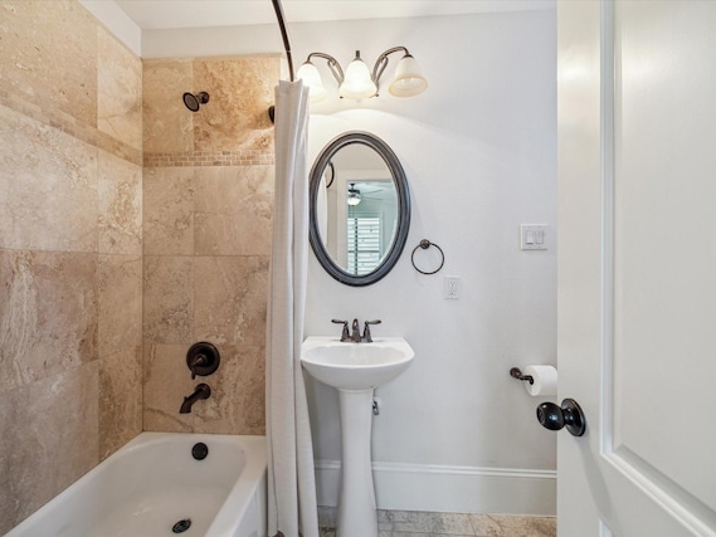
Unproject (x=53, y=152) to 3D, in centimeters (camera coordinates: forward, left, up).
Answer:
(105, 111, 42)

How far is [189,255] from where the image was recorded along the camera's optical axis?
57.9 inches

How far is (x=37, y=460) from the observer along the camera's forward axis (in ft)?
3.26

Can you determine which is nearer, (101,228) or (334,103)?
(101,228)

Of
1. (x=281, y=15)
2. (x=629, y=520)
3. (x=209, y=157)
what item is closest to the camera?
(x=629, y=520)

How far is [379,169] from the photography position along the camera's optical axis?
1.52 meters

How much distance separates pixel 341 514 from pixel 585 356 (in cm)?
126

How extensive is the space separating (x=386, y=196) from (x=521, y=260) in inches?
29.1

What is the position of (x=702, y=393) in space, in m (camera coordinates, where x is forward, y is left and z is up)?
(0.35, -0.39, -0.14)

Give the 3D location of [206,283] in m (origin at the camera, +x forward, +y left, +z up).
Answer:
(1.47, 0.77, -0.08)

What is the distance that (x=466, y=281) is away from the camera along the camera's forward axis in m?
1.51

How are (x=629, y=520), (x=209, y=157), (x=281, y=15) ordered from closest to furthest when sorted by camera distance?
(x=629, y=520) < (x=281, y=15) < (x=209, y=157)

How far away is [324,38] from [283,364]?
1583 millimetres

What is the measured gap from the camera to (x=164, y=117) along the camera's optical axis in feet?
4.80

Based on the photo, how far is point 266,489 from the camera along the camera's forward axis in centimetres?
122

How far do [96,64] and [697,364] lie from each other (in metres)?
2.00

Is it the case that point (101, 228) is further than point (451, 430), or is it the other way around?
point (451, 430)

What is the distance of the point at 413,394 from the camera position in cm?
152

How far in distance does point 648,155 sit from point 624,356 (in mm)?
293

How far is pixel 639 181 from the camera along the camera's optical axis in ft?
1.43

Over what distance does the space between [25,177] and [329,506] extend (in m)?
1.87

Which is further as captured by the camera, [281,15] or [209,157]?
[209,157]

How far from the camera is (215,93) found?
1.46m
